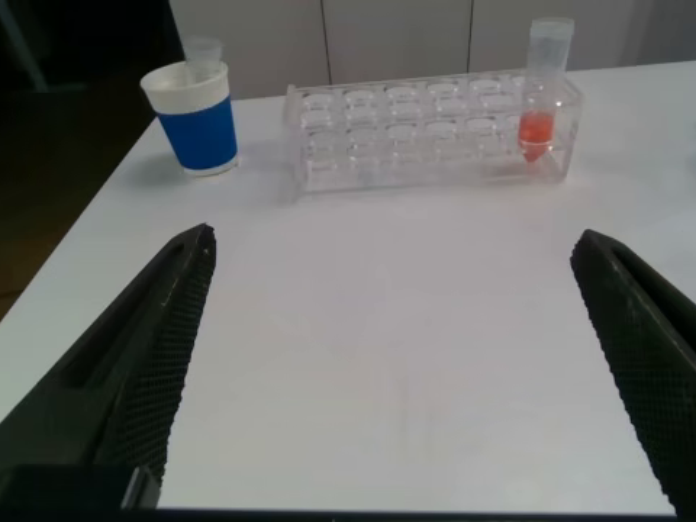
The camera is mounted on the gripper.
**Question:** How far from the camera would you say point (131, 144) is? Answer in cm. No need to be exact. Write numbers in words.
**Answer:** two hundred thirty-four centimetres

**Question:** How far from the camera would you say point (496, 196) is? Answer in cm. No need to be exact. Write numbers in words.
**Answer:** thirty-nine centimetres

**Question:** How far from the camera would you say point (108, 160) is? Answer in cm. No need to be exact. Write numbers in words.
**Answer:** two hundred twenty-five centimetres

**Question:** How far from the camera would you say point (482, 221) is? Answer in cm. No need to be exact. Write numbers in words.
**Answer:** thirty-seven centimetres

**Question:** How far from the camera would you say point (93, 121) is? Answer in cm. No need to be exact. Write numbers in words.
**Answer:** two hundred sixty centimetres

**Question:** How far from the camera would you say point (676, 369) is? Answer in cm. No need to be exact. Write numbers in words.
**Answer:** eight centimetres

